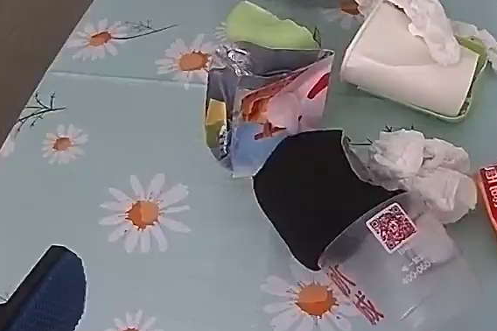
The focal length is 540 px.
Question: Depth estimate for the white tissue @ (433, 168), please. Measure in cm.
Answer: Approx. 34 centimetres

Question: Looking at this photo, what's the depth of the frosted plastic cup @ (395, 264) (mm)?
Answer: Approx. 258 millimetres

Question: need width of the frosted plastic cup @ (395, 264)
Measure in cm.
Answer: Approx. 6 centimetres

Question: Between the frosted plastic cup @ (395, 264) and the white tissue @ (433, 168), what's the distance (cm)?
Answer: Approx. 10 centimetres

